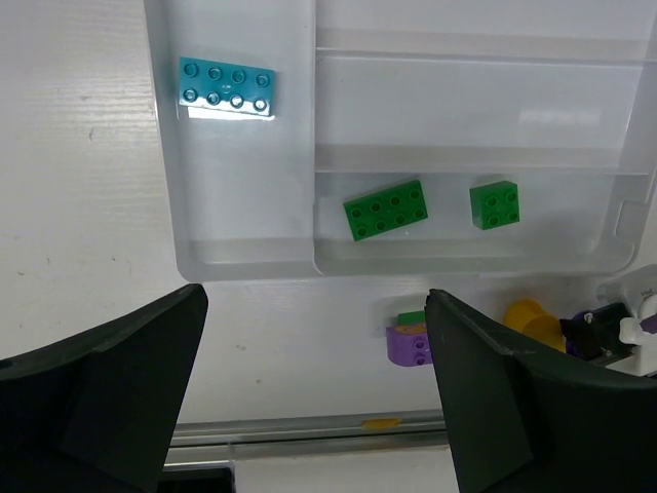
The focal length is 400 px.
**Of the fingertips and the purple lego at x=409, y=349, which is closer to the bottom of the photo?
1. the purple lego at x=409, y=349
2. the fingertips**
1

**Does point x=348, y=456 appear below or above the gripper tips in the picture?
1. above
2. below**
2

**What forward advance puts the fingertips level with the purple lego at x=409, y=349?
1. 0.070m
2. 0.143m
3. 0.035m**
1

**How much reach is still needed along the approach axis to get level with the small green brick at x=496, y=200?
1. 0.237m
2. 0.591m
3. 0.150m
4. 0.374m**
3

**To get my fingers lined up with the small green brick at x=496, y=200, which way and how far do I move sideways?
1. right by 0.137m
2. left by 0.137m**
1

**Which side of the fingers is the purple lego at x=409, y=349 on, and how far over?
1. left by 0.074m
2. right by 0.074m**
2

